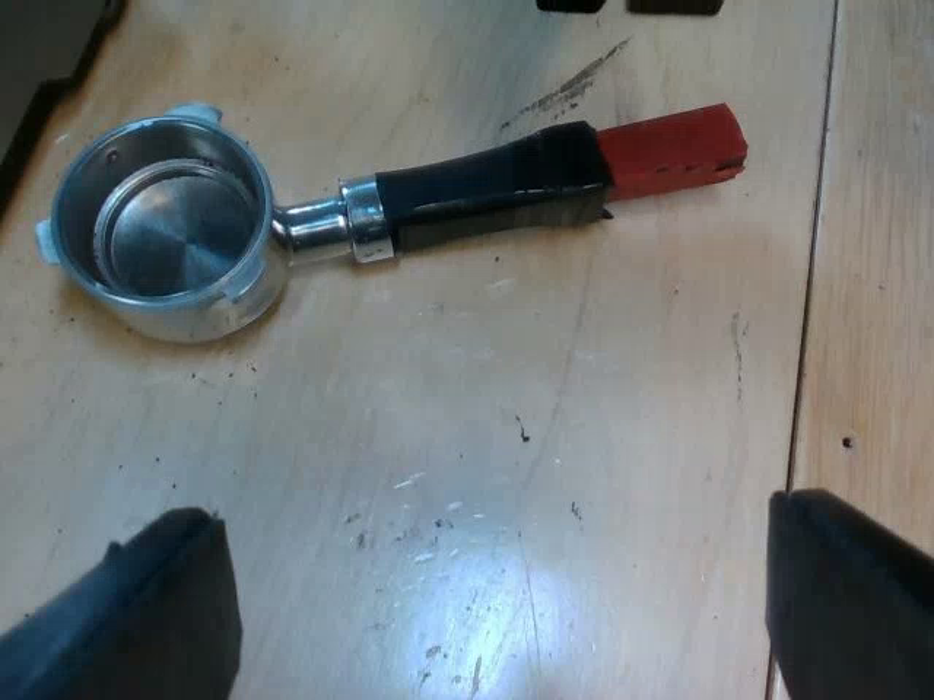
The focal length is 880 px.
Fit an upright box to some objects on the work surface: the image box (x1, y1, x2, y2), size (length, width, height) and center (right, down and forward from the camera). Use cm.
- metal espresso portafilter: [36, 104, 746, 343]; [20.7, 8.0, 4.1]; [-2.0, -6.0, 27.9] cm
- black plastic part: [377, 122, 613, 252]; [7.0, 2.6, 2.7]; [0.7, -4.8, 28.4] cm

